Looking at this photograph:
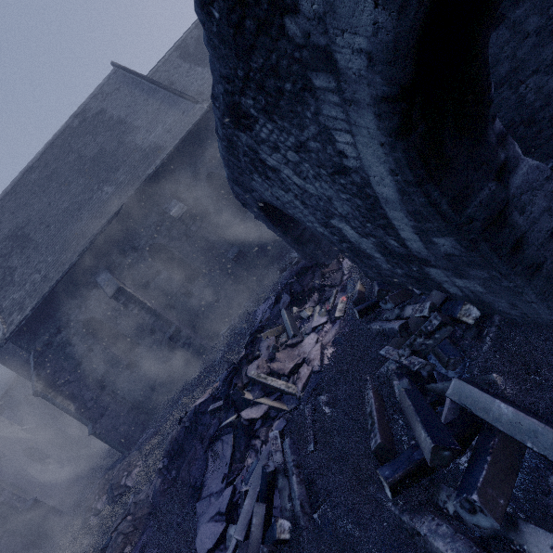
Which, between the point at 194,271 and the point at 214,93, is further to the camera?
the point at 194,271

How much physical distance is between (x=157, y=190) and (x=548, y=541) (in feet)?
48.0

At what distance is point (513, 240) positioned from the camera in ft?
8.32

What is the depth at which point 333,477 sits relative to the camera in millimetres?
3776

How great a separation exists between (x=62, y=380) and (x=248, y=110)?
14251 millimetres

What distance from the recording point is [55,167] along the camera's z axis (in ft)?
48.9

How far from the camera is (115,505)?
8983 mm

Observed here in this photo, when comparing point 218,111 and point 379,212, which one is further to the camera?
point 218,111

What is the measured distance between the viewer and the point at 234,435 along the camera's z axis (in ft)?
20.8

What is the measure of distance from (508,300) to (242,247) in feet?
40.4

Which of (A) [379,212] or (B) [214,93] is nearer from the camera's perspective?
(A) [379,212]

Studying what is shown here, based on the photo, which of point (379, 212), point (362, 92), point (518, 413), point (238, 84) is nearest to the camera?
point (362, 92)

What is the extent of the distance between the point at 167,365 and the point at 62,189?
9.99 meters

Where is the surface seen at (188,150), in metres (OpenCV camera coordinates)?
(-4.08, -5.84, 13.60)

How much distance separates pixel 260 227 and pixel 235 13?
1269 cm

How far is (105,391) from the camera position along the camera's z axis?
1335 centimetres

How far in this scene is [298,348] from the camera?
22.8 feet

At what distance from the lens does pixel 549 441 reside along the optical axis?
2279 millimetres

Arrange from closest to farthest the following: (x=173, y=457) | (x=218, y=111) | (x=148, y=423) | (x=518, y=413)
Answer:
(x=518, y=413) < (x=218, y=111) < (x=173, y=457) < (x=148, y=423)

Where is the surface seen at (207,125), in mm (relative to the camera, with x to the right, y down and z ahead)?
(-3250, -7071, 13734)

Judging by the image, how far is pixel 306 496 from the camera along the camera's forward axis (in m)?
3.95

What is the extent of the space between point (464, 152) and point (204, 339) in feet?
43.7

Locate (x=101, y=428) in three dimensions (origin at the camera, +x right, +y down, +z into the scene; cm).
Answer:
(-741, 641, 1245)
